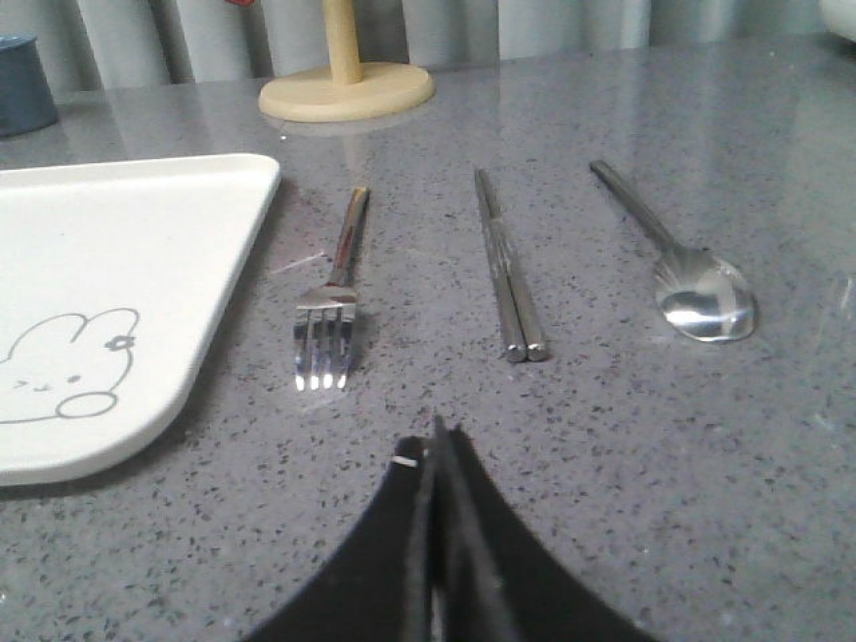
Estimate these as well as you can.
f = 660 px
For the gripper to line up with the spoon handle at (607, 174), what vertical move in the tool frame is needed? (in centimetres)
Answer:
up 0.9 cm
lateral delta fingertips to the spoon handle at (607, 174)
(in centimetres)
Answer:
right 9.9 cm
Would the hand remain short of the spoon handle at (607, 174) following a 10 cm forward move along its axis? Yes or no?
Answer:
yes
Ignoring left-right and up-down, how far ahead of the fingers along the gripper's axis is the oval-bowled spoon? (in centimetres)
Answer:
14.6 cm
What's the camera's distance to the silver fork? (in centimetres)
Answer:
24.4 cm
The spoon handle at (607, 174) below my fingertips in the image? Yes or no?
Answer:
no
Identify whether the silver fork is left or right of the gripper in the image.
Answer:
left
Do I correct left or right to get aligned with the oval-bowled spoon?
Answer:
right
